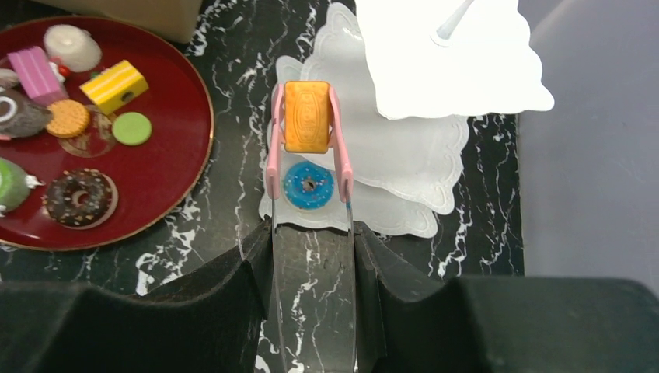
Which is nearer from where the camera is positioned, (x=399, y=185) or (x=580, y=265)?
(x=399, y=185)

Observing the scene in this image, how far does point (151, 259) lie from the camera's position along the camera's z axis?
15.72 inches

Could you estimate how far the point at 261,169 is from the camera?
0.459m

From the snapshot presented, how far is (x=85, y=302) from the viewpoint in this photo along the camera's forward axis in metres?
0.035

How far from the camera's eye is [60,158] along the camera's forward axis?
40.1 cm

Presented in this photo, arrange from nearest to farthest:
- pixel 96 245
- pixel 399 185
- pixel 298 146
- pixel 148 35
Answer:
pixel 298 146
pixel 399 185
pixel 96 245
pixel 148 35

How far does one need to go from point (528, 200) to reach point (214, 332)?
598 millimetres

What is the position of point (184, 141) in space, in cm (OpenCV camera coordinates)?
(-19.2, -6.4, 44.2)

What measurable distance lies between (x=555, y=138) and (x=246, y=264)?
0.600 m

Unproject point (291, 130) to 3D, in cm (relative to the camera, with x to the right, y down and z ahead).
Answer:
(-2.0, -3.0, 17.3)

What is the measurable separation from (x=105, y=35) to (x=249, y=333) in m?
0.516

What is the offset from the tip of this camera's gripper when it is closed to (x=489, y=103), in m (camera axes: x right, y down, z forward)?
(0.120, -0.078, 0.087)

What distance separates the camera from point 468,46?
0.256 metres

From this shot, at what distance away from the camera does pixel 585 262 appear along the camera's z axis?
0.452 metres

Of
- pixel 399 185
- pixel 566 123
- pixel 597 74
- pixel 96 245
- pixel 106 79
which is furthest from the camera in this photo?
pixel 566 123

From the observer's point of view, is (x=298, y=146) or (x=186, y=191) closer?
(x=298, y=146)

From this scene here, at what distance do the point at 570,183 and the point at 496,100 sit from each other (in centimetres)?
35.6

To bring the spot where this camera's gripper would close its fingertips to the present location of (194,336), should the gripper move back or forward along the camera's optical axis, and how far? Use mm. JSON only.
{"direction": "back", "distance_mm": 94}

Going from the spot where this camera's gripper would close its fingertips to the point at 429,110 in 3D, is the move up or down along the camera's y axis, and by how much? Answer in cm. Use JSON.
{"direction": "up", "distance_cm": 7.0}

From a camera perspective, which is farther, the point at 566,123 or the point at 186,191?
the point at 566,123

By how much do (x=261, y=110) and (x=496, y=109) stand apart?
332mm

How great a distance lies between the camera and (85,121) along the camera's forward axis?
409 mm

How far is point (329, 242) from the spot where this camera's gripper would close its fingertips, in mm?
309

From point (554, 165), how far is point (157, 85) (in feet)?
1.984

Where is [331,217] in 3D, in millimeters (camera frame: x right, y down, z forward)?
(2, 37, 445)

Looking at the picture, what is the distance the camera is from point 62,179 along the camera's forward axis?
37.0 centimetres

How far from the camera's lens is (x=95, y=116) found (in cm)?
42.3
